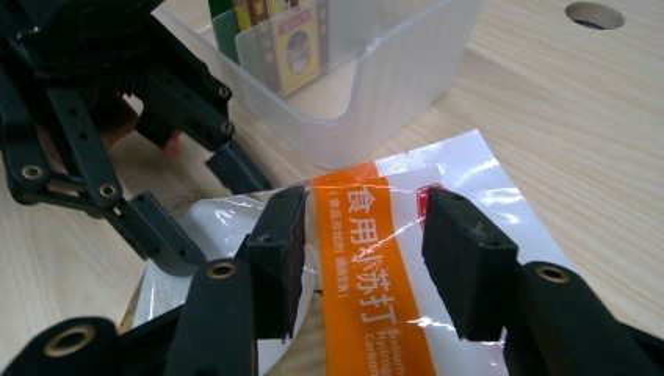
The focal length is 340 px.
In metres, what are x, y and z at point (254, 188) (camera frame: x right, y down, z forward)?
(-0.040, 0.000, 0.175)

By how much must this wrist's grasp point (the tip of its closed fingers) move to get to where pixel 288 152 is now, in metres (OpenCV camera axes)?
(-0.038, -0.030, 0.118)

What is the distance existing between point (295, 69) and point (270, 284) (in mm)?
204

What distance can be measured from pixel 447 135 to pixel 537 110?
74mm

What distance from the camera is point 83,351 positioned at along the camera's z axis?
0.049 metres

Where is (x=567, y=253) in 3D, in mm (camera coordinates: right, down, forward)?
(128, 35, 183)

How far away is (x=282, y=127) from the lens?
0.209 m

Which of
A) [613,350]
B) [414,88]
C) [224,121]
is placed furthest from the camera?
[414,88]

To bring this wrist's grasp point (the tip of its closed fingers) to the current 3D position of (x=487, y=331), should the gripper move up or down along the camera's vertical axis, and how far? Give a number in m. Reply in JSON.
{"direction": "down", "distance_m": 0.025}

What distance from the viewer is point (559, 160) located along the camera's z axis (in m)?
0.219

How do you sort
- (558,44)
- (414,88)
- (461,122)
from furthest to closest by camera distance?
(558,44)
(461,122)
(414,88)

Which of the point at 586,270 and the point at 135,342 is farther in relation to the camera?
the point at 586,270

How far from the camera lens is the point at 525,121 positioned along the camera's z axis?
0.240m

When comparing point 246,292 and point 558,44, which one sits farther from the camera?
point 558,44

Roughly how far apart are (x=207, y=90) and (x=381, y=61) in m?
0.092

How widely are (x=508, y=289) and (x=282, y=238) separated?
0.157ft

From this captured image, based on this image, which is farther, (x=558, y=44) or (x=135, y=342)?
(x=558, y=44)

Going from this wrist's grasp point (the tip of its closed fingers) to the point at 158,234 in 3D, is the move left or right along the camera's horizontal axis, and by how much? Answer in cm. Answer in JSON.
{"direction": "left", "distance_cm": 7.7}

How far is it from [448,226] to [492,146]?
170mm

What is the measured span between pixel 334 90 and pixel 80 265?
0.655 ft

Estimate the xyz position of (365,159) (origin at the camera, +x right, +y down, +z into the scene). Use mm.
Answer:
(22, -19, 225)

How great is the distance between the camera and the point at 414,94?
0.213 m

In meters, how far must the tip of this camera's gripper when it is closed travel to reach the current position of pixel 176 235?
0.078

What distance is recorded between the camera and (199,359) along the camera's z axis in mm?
46

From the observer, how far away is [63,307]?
0.173 m

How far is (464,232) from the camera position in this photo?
0.075 meters

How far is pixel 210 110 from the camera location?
17.3 cm
